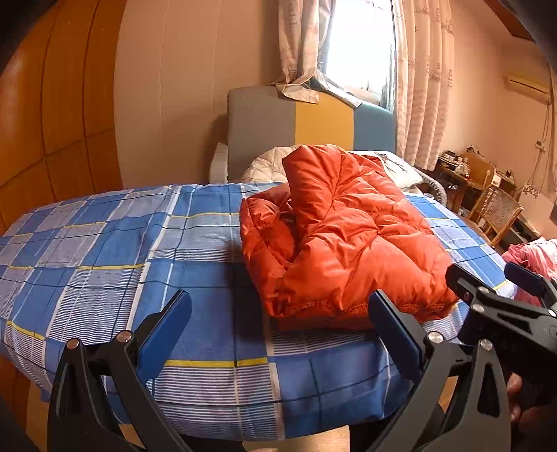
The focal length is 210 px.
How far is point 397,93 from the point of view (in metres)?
1.103

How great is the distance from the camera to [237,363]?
0.187 m

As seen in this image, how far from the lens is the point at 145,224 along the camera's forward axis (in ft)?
1.202

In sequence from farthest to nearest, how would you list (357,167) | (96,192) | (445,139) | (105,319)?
(445,139), (96,192), (357,167), (105,319)

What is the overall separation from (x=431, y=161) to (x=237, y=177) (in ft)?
5.232

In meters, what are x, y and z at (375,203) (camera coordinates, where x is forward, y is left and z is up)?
(0.253, -0.124, 0.039)

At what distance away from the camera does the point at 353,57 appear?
1.131 m

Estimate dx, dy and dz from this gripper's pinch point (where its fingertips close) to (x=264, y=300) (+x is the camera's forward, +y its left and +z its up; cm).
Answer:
(4.6, 1.2, -2.2)

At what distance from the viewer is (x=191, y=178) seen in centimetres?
144.8

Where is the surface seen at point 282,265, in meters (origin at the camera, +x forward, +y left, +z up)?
(0.201, -0.004, -0.030)

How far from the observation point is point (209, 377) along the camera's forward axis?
0.170m

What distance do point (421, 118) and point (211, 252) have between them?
175.0 centimetres

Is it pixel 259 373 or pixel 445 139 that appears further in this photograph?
pixel 445 139

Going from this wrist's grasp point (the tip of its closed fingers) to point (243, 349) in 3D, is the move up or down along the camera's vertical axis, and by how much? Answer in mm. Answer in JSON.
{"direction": "down", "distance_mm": 88}

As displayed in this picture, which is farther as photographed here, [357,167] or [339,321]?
[357,167]

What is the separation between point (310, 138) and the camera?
1126 mm

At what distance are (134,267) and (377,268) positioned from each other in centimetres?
32.6

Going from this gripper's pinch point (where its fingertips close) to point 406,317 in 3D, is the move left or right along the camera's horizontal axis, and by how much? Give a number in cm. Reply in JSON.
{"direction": "right", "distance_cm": 5.6}

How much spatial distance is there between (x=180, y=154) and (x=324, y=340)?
4.944 feet

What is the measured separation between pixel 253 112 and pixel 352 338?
1.139 meters

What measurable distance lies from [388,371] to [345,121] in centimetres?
129.4

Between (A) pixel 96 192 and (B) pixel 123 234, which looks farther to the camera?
(A) pixel 96 192

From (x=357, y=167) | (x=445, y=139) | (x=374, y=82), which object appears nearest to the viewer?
(x=357, y=167)

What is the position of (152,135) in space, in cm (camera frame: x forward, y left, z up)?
(121.7, 89.5, 69.5)

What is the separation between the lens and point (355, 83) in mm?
1268

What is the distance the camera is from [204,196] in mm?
486

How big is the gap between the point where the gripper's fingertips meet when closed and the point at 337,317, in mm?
72
